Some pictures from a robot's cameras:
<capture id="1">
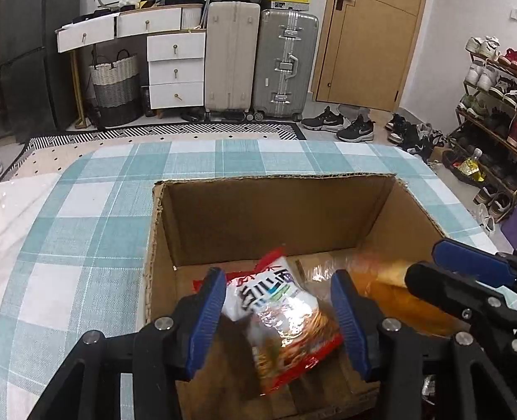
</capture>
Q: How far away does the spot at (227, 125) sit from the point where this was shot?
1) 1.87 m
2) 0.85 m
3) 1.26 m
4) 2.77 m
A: 1)
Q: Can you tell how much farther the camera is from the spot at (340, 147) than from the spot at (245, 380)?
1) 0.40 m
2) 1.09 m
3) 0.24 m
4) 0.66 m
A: 1)
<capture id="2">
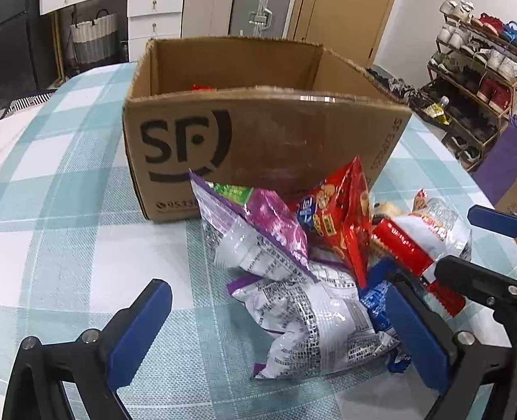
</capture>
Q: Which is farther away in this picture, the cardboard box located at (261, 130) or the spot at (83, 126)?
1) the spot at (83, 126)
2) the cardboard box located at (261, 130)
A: 1)
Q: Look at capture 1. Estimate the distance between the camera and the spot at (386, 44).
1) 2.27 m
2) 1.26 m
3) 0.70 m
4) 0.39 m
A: 1)
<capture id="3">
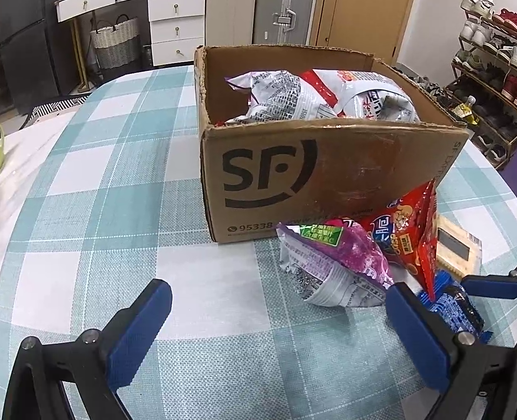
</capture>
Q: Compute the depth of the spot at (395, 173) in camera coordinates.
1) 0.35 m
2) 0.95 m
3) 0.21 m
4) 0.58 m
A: 3)
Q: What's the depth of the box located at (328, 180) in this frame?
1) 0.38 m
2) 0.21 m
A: 2)
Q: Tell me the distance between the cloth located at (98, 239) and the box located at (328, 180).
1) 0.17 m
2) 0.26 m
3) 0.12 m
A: 2)
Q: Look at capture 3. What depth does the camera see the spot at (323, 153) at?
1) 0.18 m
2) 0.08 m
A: 1)
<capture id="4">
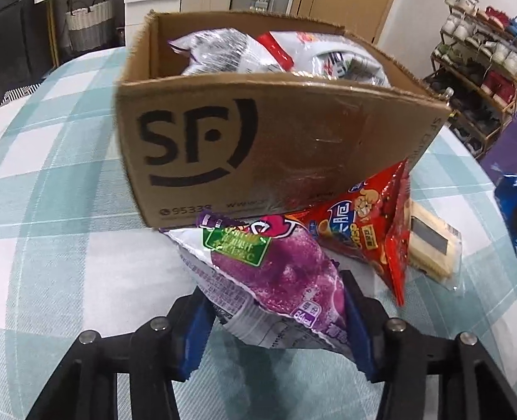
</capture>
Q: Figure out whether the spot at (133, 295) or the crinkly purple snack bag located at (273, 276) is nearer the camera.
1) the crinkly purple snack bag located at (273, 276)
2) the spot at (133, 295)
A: 1)
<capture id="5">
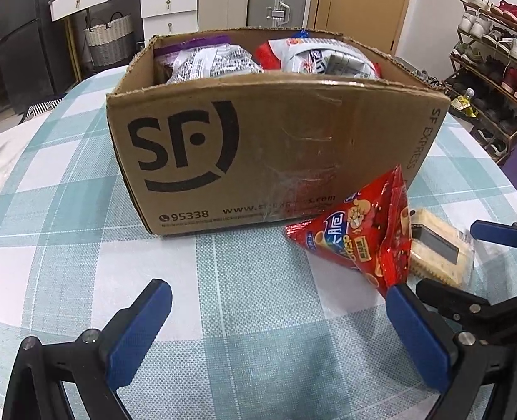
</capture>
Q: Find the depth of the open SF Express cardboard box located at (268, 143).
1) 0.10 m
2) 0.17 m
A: 2)
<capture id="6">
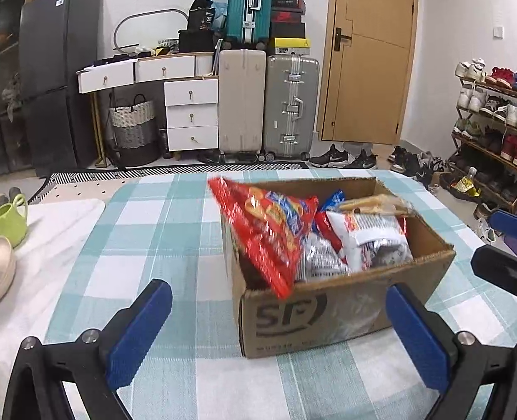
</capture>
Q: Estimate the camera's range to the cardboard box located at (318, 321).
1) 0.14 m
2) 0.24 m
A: 2)
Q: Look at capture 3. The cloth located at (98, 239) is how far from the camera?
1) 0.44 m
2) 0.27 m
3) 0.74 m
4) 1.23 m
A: 2)
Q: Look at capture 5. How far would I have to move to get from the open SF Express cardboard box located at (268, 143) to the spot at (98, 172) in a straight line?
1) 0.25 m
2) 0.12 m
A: 1)
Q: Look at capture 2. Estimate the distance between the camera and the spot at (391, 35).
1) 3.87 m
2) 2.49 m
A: 2)
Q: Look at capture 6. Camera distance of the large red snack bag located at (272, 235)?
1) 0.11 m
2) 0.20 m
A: 2)
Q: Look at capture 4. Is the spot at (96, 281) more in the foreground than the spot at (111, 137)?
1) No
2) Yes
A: 2)
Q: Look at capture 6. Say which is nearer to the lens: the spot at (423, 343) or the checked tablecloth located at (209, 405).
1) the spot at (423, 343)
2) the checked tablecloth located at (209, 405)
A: 1)
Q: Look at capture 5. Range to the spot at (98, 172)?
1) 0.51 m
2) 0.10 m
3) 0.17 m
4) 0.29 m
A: 4)
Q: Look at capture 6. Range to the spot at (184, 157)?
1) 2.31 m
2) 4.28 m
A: 1)
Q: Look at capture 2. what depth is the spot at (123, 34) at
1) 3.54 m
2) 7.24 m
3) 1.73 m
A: 3)
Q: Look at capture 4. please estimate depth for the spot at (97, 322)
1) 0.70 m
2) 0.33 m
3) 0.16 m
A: 3)
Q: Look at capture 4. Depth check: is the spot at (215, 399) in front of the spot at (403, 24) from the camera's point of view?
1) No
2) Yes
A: 2)
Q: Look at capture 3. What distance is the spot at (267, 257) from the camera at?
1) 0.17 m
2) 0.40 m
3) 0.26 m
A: 3)
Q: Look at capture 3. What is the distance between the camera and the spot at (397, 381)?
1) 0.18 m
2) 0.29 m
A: 1)
